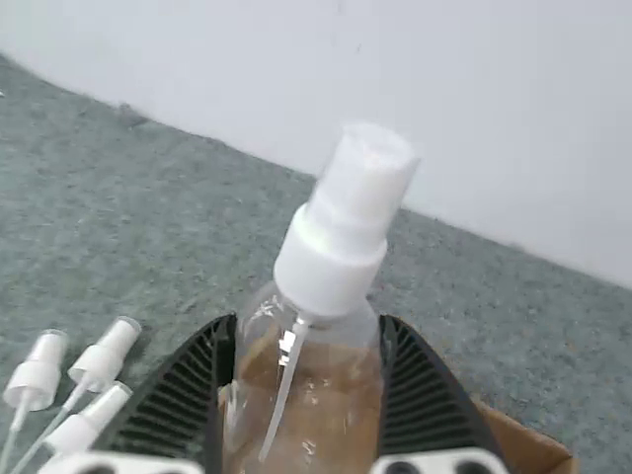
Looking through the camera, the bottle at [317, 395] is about 11.8 cm away.
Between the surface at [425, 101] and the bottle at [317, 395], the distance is 31.9 cm.
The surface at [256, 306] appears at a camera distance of 11.6 cm.
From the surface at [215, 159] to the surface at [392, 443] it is 42.4 cm.
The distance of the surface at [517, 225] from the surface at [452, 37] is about 17.8 cm.
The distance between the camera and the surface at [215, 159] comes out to 47.1 cm.
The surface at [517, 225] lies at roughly 41.2 cm from the camera.
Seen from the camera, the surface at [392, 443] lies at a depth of 8.6 cm.
